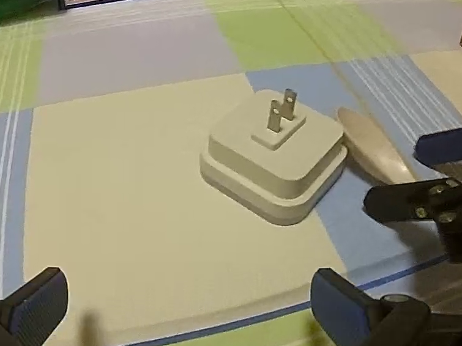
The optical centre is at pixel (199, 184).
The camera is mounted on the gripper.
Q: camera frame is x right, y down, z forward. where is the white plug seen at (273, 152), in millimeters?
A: (40, -5, 217)
